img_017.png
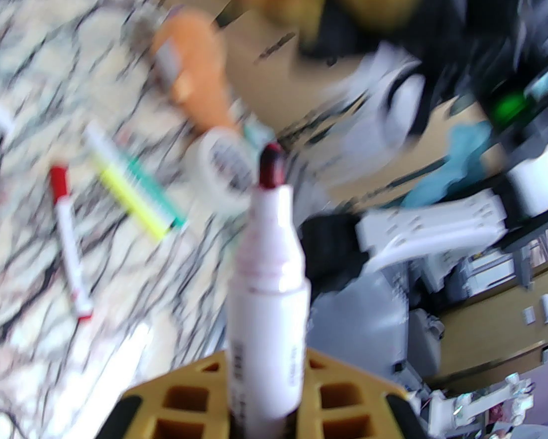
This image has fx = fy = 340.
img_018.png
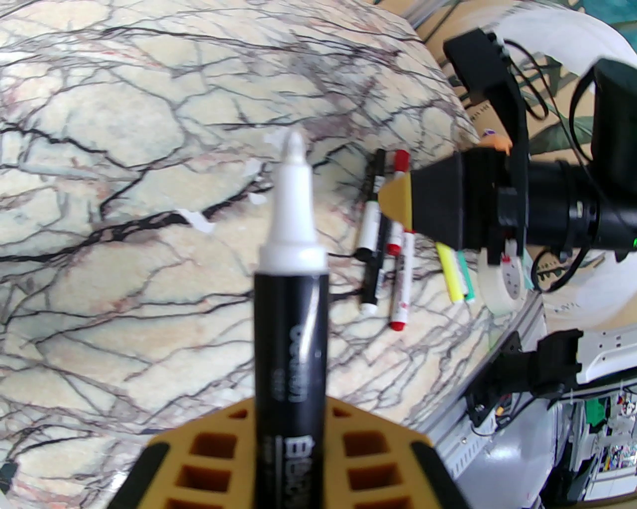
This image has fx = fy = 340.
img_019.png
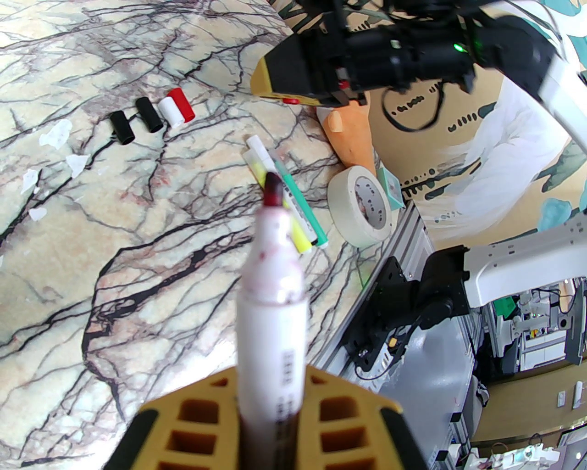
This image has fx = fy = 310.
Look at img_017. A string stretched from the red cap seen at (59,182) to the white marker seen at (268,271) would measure 27.6 cm.
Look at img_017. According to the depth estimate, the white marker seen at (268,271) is 5.3 cm from the camera.
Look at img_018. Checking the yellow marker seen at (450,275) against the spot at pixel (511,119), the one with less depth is the spot at pixel (511,119).
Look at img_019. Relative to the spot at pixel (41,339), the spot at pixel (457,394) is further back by 40.0 cm.
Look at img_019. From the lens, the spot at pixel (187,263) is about 25.8 cm away.
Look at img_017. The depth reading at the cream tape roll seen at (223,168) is 42.9 cm.
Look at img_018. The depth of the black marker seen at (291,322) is 5.5 cm.
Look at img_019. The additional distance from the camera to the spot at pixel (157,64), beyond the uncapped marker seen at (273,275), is 24.4 cm.
